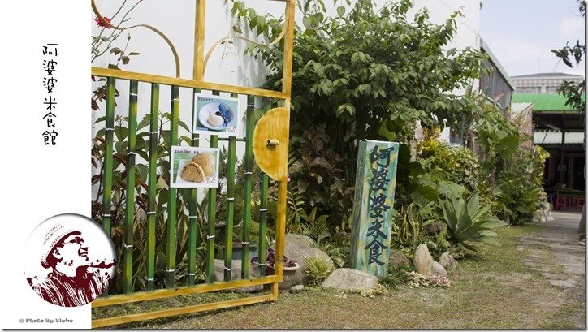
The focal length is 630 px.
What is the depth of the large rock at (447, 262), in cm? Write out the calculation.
Endpoints: (441, 254), (454, 269)
Physical size ≈ 22.7 cm
Size in the image = sqrt((454 - 441)^2 + (269 - 254)^2) = 20 px
Depth = focal length * physical size / size in the image = 630 * 22.7 / 20 = 715.0 cm
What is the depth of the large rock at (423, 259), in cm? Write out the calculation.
Endpoints: (423, 243), (423, 274)
Physical size ≈ 33.0 cm
Size in the image = 274 - 243 = 31 px
Depth = focal length * physical size / size in the image = 630 * 33.0 / 31 = 670.6 cm
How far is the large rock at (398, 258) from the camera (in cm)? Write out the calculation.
Endpoints: (389, 262), (411, 262)
Physical size ≈ 23.7 cm
Size in the image = 411 - 389 = 22 px
Depth = focal length * physical size / size in the image = 630 * 23.7 / 22 = 678.7 cm
